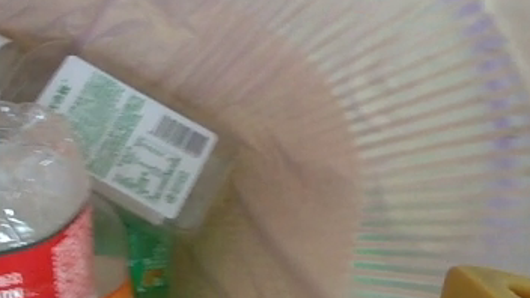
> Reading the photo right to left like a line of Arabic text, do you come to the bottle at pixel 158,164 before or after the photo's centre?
after
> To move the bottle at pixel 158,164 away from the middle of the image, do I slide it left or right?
left
